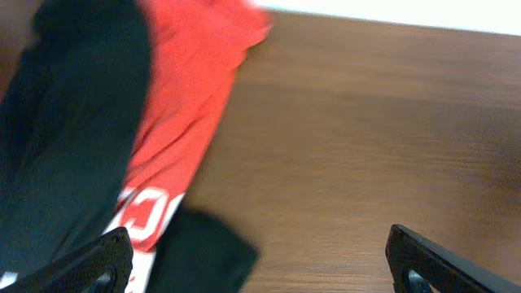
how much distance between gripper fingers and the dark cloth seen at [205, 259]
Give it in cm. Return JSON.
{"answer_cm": 21}
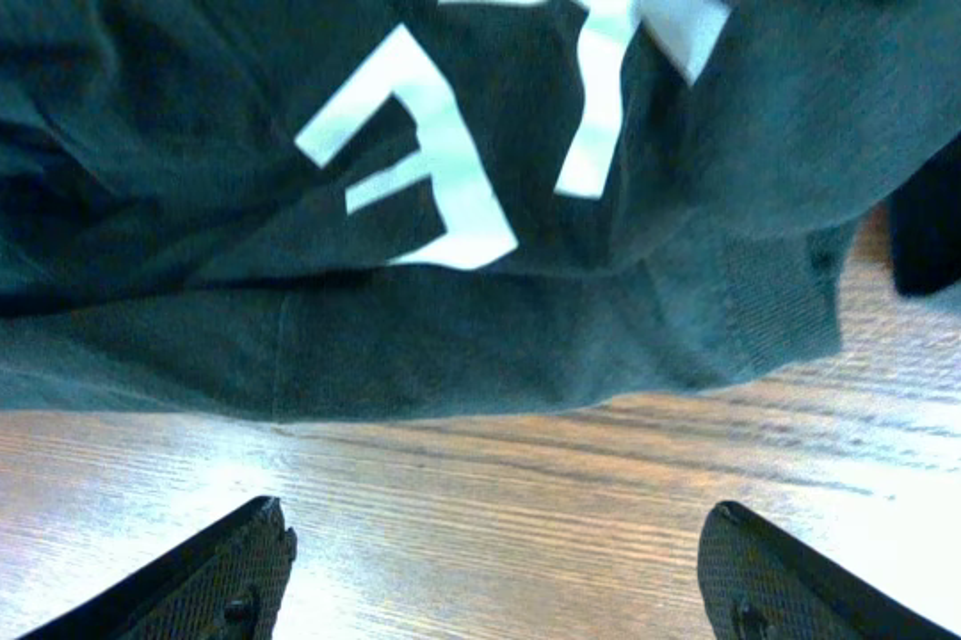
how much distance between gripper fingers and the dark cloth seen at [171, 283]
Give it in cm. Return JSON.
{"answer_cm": 15}
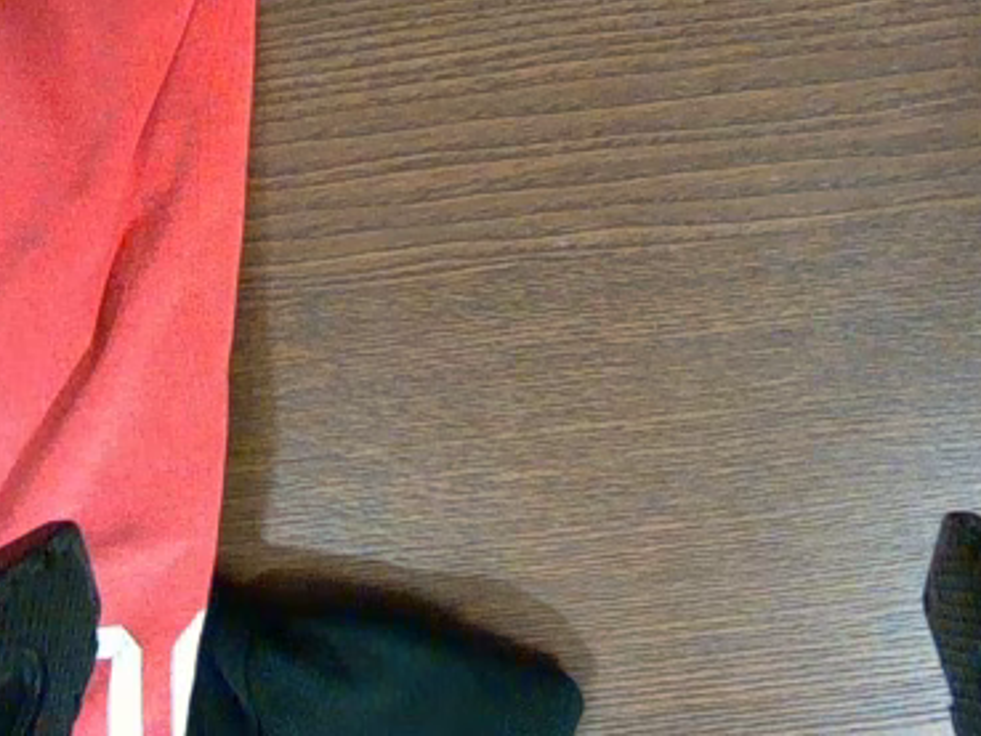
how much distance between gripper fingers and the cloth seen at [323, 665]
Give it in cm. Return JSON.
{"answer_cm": 16}
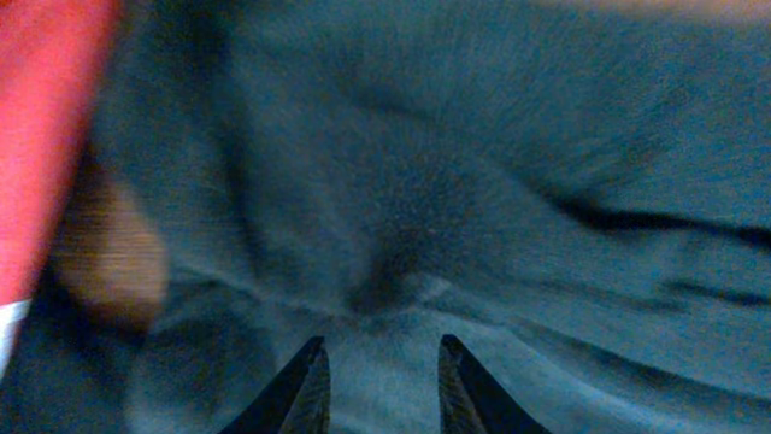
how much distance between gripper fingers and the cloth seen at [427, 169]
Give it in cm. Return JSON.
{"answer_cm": 6}
